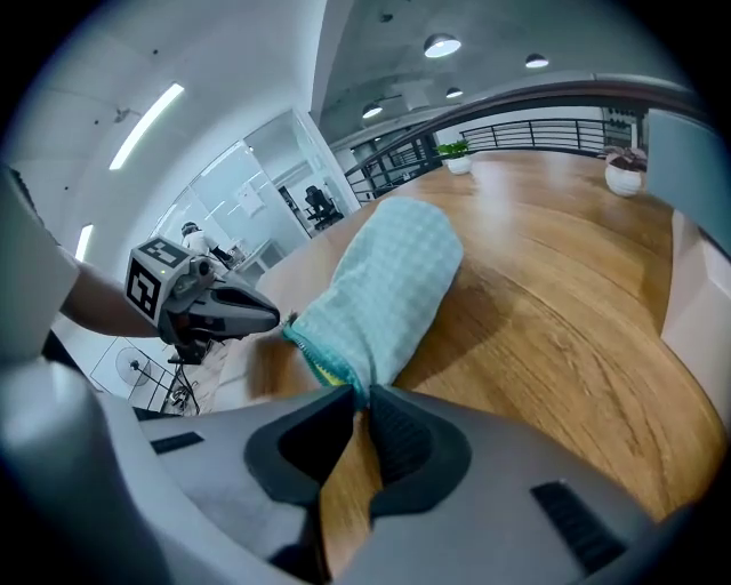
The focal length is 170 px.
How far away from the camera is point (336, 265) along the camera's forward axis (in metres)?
0.278

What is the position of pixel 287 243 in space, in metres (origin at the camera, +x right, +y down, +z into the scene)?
(-1.341, -0.932, 2.686)

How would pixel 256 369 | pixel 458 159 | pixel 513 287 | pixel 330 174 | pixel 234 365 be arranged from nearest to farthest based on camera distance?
pixel 513 287 → pixel 256 369 → pixel 234 365 → pixel 458 159 → pixel 330 174

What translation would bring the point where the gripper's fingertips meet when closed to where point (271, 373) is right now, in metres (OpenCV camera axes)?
(-0.101, 0.031, 0.065)

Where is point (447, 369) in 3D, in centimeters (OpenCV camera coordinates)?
(5.1, 4.5, 9.9)

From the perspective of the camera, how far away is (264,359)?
0.642 feet

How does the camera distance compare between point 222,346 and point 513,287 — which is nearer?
point 513,287

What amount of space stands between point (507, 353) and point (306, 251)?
461 millimetres

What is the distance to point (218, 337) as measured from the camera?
0.195 meters

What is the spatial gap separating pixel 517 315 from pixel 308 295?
247 millimetres

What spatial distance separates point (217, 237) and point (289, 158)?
309.5 cm

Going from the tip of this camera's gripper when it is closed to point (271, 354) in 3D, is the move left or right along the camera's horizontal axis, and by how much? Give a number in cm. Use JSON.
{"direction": "left", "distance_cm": 11.3}

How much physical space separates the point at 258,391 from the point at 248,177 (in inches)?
123.15

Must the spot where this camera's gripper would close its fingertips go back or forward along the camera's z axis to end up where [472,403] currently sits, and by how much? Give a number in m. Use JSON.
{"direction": "back", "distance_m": 0.028}

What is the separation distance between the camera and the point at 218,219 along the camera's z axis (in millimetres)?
2085

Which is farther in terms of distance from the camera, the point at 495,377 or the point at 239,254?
the point at 239,254

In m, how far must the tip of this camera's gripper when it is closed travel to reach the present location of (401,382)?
0.037

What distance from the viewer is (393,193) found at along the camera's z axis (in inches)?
18.81

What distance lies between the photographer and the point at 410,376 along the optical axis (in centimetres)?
12.0

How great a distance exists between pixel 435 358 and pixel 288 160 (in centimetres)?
555.2

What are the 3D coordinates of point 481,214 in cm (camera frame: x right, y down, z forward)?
(15.5, -11.4, 19.3)

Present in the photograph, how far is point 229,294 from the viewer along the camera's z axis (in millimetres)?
198

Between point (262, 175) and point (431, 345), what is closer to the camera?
point (431, 345)

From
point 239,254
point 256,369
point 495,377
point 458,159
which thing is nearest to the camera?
point 495,377

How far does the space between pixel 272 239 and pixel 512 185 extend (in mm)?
3036

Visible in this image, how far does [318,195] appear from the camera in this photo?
3880 mm

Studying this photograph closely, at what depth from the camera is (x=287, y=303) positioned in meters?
0.272
